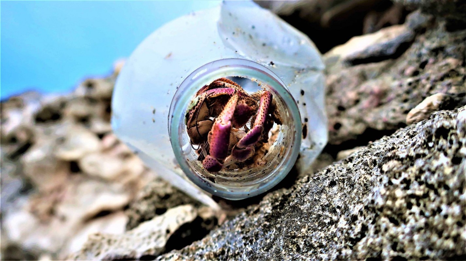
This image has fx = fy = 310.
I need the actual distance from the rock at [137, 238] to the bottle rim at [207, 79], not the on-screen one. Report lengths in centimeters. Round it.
5
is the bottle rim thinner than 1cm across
no
